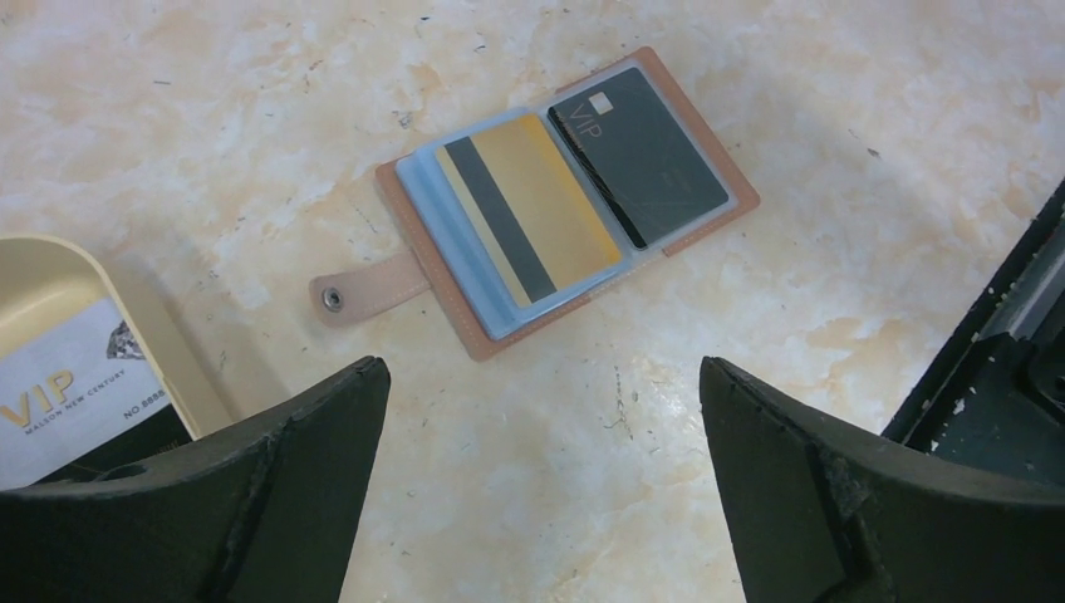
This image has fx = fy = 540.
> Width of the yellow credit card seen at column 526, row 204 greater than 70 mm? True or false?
False
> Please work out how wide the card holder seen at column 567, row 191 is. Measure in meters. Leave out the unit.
0.095
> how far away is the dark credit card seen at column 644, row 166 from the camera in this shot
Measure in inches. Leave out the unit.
10.4
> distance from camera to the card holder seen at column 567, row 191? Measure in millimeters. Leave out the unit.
251
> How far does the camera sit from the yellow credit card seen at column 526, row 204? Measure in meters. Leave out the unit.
0.246
